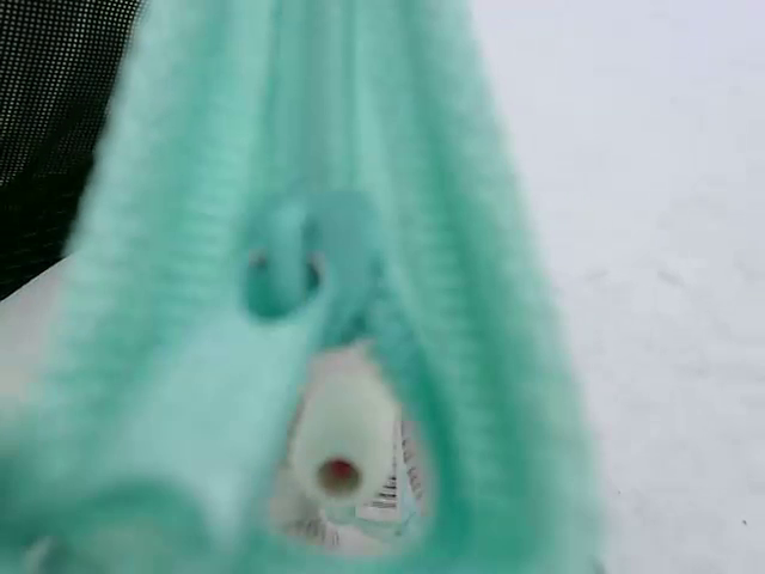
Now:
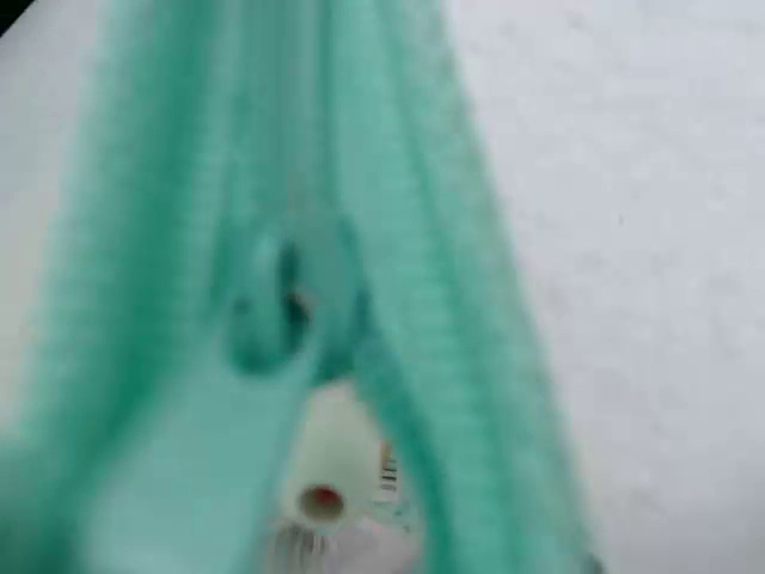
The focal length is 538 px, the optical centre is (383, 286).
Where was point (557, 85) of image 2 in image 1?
[616, 348]
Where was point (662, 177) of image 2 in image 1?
[749, 468]
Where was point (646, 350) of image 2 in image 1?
out of view
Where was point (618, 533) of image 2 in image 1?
out of view
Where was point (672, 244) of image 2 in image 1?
out of view
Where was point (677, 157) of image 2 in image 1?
[763, 445]
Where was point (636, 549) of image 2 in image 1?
out of view
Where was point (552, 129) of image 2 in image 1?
[614, 396]
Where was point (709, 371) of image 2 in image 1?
out of view
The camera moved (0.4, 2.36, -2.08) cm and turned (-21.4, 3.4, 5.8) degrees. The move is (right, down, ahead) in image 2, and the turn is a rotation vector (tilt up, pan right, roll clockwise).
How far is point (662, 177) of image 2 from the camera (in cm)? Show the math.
In image 1: (749, 468)
Lens distortion: small
Without the rotation = (749, 468) rotated by (21.4, -3.4, -5.8) degrees = (696, 225)
Shift in y = 225 - 177 = 48 px
Pixels from centre = 225 - 286 = -61 px
Depth = (focal length · move down - pixels from centre · move ahead) / shift = (538 · 2.36 - (-61) · (-2.08)) / 48 = (1269.68 - 126.88) / 48 = 1142.8 / 48 = 23.8 cm
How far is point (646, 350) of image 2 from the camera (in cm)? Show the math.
In image 1: out of view, so can't triangulate
Estimated depth ≈ 23.1 cm
